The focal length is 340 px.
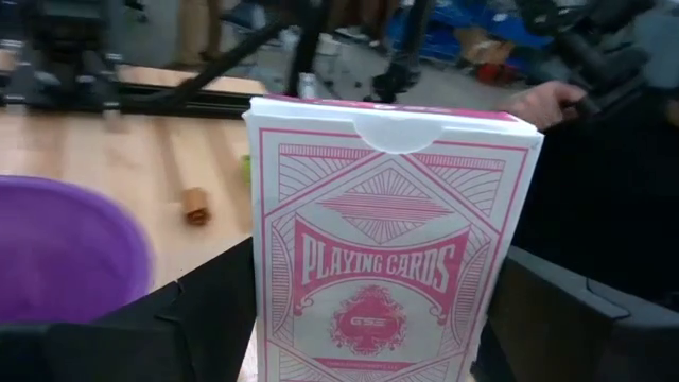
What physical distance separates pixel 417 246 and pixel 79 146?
1.724 feet

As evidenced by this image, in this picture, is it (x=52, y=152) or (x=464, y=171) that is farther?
(x=52, y=152)

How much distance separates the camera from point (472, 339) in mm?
103

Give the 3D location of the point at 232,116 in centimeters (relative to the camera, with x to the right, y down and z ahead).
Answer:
(-20.3, -14.6, 64.1)

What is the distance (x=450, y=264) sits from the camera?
91mm

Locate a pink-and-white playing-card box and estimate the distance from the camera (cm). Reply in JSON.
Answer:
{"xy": [387, 244], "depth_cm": 8.9}

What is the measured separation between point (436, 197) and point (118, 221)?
0.745 ft

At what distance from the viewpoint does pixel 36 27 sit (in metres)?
0.423

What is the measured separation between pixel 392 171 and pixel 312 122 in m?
0.022

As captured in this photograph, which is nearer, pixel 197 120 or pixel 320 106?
pixel 320 106

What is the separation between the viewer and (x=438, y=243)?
8.9 cm

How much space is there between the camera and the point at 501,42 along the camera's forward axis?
403.6 centimetres

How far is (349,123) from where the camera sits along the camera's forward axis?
0.254ft

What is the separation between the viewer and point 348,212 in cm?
8.5

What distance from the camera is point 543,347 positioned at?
7.4 cm

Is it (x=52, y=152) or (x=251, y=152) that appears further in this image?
(x=52, y=152)

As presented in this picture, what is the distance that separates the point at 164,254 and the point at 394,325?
345 millimetres

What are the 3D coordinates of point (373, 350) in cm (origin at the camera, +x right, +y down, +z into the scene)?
(1.0, 4.7, 10.3)
